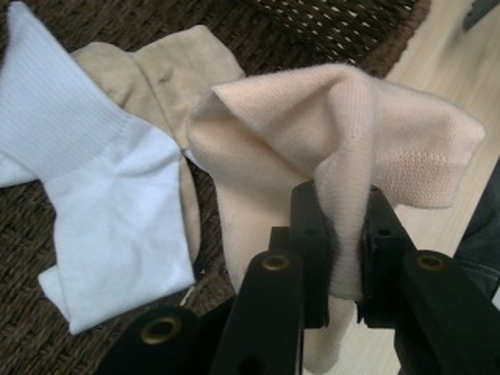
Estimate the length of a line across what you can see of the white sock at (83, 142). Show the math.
True size ~ 18.0 cm
Edges: (43, 25), (139, 303)
Size in pixels = sqrt((139 - 43)**2 + (303 - 25)**2) = 294 px
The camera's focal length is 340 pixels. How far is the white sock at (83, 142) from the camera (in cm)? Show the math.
Distance from the camera = focal length * true size / size in pixels = 340 * 18.0 / 294 = 20.8 cm
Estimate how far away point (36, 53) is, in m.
0.202
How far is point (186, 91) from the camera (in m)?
0.246
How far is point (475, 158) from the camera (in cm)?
33.8
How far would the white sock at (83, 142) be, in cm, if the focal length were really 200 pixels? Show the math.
Distance from the camera = focal length * true size / size in pixels = 200 * 18.0 / 294 = 12.2 cm
